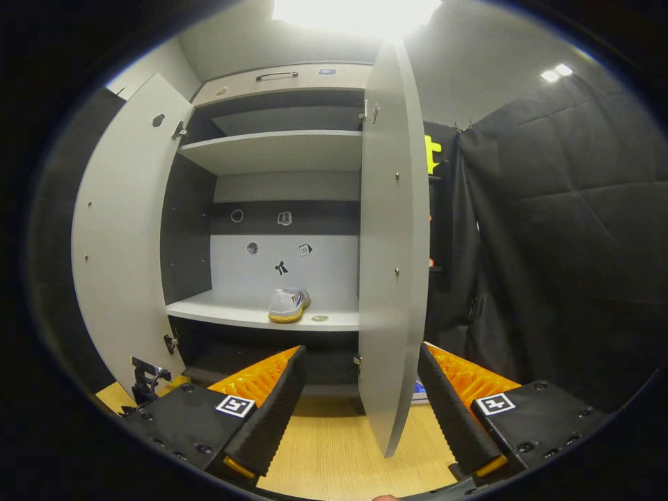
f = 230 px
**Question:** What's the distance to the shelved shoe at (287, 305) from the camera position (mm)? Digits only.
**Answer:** 418

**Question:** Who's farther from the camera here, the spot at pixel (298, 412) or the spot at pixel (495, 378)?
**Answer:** spot at pixel (298, 412)

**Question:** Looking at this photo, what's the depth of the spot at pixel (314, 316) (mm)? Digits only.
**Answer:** 480

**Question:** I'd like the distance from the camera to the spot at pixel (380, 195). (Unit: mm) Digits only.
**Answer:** 264

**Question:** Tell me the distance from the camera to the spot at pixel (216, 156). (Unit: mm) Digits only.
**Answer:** 507

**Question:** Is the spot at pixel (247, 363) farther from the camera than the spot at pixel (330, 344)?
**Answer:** no

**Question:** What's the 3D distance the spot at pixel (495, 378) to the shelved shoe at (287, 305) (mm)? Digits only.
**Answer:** 389

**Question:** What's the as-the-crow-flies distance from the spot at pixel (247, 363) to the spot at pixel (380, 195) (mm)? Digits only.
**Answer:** 570

